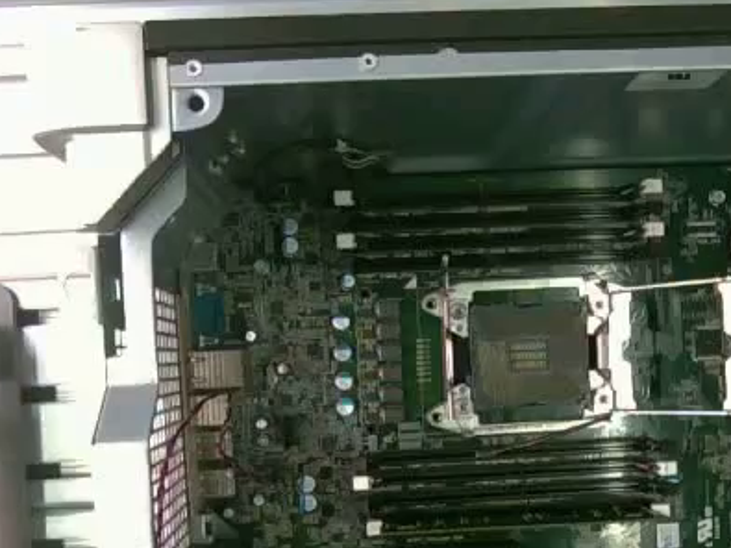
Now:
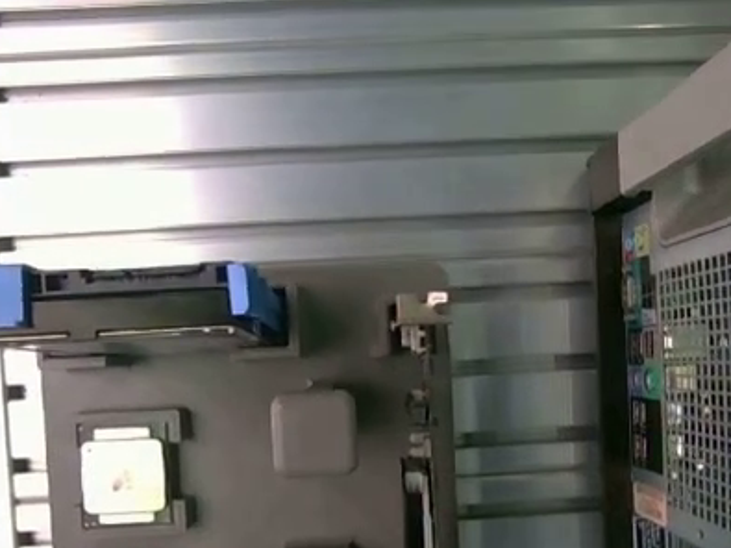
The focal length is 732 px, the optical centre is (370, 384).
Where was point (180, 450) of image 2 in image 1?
out of view
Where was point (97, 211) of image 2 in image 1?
out of view
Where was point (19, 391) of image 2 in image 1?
out of view
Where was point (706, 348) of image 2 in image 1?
hidden
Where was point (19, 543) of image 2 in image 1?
out of view
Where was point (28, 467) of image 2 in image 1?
out of view
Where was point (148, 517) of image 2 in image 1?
out of view
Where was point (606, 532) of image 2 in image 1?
out of view
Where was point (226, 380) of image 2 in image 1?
out of view
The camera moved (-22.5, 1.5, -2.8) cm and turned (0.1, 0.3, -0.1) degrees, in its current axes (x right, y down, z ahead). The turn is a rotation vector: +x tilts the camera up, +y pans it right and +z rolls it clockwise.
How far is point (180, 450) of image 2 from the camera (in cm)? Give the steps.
Match in image 1: out of view, so can't triangulate
Depth ≈ 38.6 cm
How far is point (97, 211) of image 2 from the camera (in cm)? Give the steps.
Match in image 1: out of view, so can't triangulate
Depth ≈ 39.0 cm
